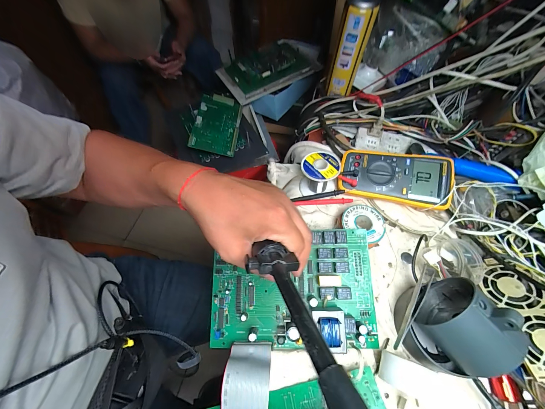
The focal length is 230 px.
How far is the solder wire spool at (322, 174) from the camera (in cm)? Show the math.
Edges: (320, 151), (320, 193)
Real span ≈ 7.4 cm
Span in the image = 193 − 151 = 42 px
Distance from the camera = focal length × real span ÷ span in the image = 230 × 7.4 ÷ 42 = 40.5 cm
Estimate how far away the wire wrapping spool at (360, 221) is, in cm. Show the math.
Edges: (345, 209), (382, 238)
Real span ≈ 7.7 cm
Span in the image = √((382 − 345)² + (238 − 209)²) = 47 px
Distance from the camera = focal length × real span ÷ span in the image = 230 × 7.7 ÷ 47 = 37.7 cm
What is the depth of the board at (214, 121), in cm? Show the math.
Edges: (223, 95), (209, 152)
Real span ≈ 16.5 cm
Span in the image = √((223 − 209)² + (152 − 95)²) = 59 px
Distance from the camera = focal length × real span ÷ span in the image = 230 × 16.5 ÷ 59 = 64.3 cm
